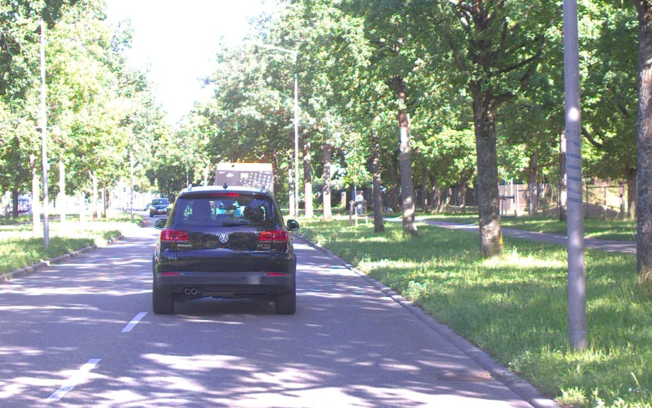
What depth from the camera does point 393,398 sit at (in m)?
12.2

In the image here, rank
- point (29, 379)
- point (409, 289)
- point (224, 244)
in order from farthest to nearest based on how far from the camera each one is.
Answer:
point (409, 289) → point (224, 244) → point (29, 379)

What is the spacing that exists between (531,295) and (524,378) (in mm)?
8091

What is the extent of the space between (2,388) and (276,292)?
672cm

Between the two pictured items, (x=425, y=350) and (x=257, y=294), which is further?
(x=257, y=294)

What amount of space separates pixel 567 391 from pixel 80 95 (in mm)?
49705

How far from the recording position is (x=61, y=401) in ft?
38.6

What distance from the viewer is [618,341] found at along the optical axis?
46.1 feet

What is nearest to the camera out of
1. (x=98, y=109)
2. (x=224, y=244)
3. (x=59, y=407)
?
(x=59, y=407)

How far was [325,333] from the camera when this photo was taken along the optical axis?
17.6m

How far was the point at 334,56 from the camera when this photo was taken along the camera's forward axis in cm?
4728

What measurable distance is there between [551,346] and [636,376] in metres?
2.45

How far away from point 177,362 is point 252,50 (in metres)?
65.8

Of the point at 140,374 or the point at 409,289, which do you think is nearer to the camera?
the point at 140,374

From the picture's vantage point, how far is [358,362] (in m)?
14.7

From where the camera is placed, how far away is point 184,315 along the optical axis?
64.6ft

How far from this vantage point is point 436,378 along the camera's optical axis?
13.5 metres

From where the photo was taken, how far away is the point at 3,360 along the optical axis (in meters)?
15.1

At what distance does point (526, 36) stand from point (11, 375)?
61.7ft

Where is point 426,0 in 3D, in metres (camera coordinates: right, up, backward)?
(1.76, 3.55, -27.54)

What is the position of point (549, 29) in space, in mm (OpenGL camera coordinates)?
(4154, 3219, -29206)

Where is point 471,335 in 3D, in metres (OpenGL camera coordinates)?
(1.56, -1.40, -16.77)

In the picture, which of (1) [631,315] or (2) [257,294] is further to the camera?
(2) [257,294]
